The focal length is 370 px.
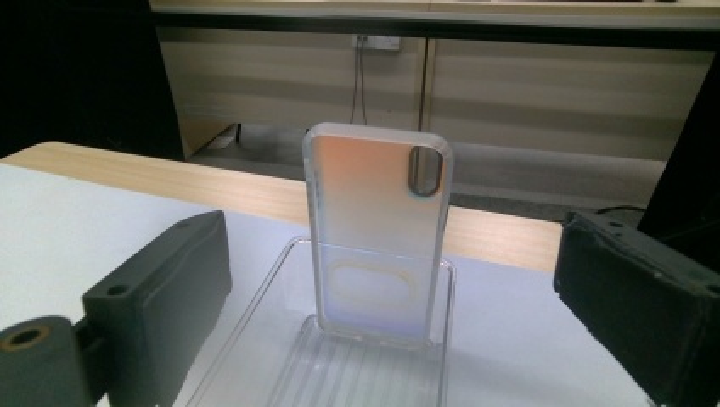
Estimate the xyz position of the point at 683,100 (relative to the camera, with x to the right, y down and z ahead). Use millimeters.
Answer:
(1036, -327, 1172)

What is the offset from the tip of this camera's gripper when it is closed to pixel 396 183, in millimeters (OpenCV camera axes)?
(10, -16, 73)

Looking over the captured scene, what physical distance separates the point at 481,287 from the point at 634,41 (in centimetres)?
81.9

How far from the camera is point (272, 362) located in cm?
23.9

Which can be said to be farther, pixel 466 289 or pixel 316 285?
pixel 466 289

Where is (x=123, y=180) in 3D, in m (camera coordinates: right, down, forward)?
(-0.303, -0.029, 0.470)

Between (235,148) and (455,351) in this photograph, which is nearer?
(455,351)

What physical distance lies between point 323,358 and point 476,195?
1490mm

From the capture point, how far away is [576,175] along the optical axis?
1.73m

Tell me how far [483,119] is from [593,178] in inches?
29.10

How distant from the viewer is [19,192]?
408mm

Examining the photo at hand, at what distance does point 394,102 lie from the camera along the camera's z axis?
140.0 cm

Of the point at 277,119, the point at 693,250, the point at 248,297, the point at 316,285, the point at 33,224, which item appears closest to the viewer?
the point at 316,285

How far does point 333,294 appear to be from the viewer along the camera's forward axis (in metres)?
0.24

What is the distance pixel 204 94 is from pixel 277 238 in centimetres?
144.9

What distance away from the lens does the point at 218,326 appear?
26.1 centimetres

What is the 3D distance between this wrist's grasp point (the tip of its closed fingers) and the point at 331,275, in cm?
12.9

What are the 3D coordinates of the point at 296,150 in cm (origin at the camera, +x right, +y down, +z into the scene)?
(-33.9, -28.5, 199.0)

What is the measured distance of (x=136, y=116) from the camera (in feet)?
4.17

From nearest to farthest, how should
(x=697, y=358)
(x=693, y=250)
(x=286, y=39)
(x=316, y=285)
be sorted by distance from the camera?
1. (x=697, y=358)
2. (x=316, y=285)
3. (x=693, y=250)
4. (x=286, y=39)

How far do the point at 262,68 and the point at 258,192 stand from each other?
1.15 m

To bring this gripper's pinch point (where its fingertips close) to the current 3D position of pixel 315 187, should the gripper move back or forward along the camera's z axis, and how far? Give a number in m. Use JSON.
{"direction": "forward", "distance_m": 0.083}

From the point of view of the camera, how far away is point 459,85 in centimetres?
130.9

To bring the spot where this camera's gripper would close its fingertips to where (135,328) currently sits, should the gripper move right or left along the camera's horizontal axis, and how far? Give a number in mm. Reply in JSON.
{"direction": "left", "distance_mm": 46}

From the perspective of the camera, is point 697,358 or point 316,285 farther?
point 316,285

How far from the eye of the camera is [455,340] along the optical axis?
0.25 m
